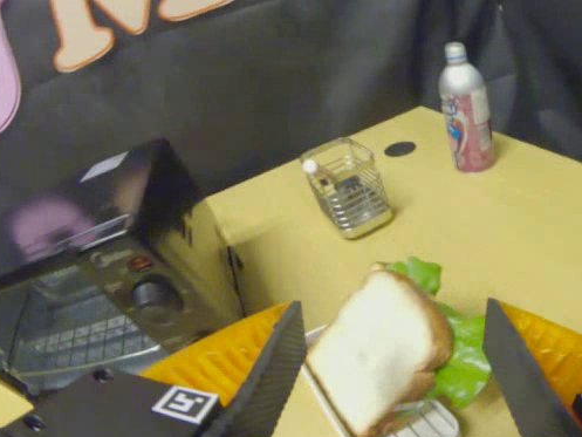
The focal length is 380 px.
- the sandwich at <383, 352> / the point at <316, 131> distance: 63.3 cm
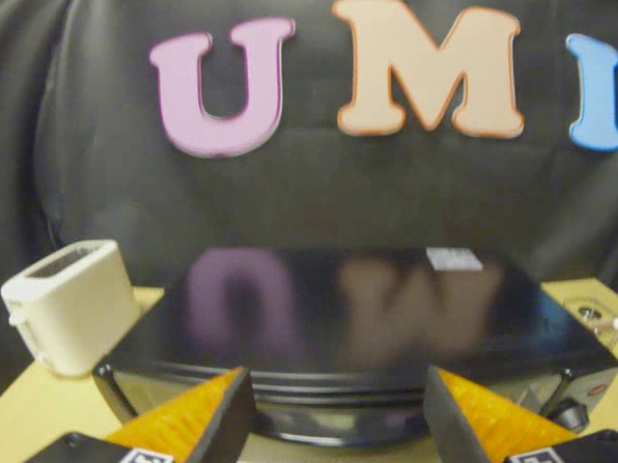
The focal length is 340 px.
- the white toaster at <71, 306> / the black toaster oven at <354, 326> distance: 37.2 cm
